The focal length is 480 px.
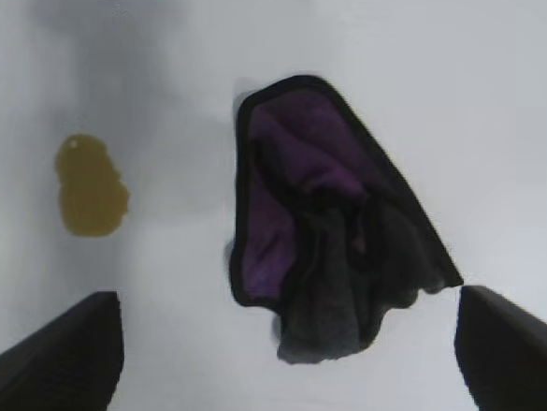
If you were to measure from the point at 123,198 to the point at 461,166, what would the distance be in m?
0.194

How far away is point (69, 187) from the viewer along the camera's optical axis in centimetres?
28.7

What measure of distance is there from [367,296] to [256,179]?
0.092m

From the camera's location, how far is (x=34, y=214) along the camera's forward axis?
0.949ft

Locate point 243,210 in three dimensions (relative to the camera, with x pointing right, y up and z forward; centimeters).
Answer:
(-1.7, -0.3, 27.7)

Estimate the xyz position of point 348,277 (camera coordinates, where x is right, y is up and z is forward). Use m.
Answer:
(0.043, -0.041, 0.273)

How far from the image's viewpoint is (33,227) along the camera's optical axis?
289mm

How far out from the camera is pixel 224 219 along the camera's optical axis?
0.919ft

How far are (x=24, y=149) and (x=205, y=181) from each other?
0.109 meters

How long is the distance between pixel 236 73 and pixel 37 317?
185 millimetres

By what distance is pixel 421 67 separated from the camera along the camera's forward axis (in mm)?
266

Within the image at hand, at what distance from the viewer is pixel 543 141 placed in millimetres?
264

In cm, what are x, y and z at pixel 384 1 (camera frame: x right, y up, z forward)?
(6.2, 11.3, 26.6)

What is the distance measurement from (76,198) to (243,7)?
0.483 ft

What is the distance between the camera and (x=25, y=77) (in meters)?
0.285

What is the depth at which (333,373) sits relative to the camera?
282mm

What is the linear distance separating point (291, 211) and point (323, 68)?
8.3 centimetres

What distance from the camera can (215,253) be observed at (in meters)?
0.282
